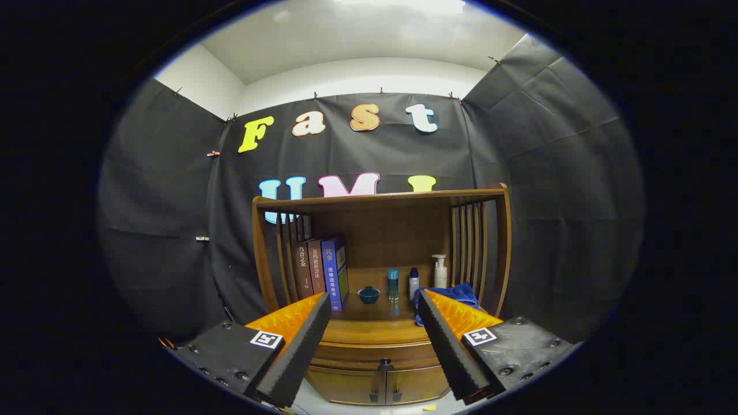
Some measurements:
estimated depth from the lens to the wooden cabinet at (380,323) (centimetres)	43.8
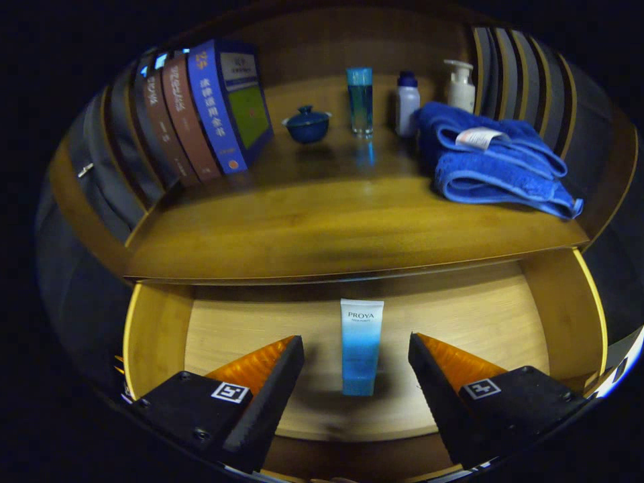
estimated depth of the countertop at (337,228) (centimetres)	16.7
